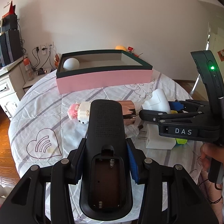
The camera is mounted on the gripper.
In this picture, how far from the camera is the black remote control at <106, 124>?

~11.8 cm

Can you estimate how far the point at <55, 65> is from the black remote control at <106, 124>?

~128.8 cm

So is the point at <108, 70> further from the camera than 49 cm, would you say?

No

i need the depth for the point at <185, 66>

~189.9 cm

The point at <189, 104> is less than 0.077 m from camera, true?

No

